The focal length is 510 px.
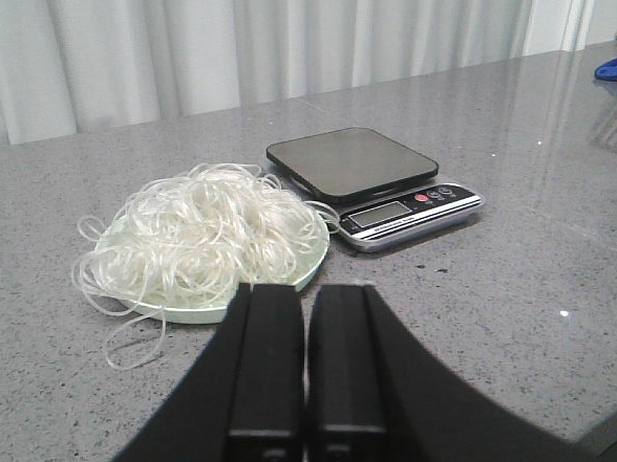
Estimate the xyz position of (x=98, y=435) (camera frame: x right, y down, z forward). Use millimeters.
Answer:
(-113, 109, 285)

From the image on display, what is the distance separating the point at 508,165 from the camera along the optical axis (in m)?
0.593

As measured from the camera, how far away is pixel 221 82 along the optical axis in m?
0.775

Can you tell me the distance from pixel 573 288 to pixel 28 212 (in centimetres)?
48.7

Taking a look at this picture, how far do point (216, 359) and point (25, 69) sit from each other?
2.224 feet

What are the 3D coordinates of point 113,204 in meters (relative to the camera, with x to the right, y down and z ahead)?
(-0.194, -0.026, 0.515)

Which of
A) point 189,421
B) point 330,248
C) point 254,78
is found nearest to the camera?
point 189,421

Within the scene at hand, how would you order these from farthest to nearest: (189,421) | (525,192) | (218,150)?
(218,150) → (525,192) → (189,421)

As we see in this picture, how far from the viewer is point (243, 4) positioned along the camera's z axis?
2.499ft

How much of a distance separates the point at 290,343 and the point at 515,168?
0.552 meters

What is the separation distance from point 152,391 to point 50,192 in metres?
0.325

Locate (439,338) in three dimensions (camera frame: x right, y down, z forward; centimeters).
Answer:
(8.6, 7.1, 34.4)

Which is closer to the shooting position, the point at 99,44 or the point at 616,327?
the point at 616,327

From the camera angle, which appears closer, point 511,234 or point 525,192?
point 511,234

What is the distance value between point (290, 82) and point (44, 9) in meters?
0.365

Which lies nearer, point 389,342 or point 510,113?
point 389,342

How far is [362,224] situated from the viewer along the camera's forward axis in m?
0.431

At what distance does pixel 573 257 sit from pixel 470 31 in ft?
2.314

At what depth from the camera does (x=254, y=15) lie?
77.9cm

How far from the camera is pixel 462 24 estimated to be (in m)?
0.985

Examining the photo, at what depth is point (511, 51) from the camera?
108.8cm

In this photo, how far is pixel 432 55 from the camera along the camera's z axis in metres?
0.975

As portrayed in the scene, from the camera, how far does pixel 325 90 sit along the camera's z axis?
891 millimetres
